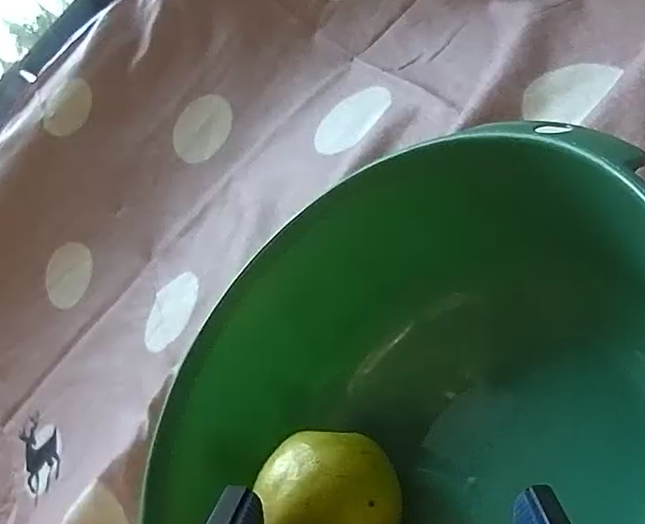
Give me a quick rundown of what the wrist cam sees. A large green bowl takes up much of the view, with a yellow-green round fruit inside it. Under the bowl is a wrinkled pinkish cloth with pale spots and a dark deer print at the lower left. Two dark gripper tips poke in at the bottom edge.
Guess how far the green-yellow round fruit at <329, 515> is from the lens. 189 millimeters.
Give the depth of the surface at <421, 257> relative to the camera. 230 millimeters.
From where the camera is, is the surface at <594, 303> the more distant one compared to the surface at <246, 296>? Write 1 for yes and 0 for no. 0
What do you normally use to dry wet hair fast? A hair dryer
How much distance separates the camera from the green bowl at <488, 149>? 181 millimeters.
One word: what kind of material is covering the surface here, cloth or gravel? Cloth
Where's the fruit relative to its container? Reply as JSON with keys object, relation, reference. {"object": "fruit", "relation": "in", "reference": "bowl"}
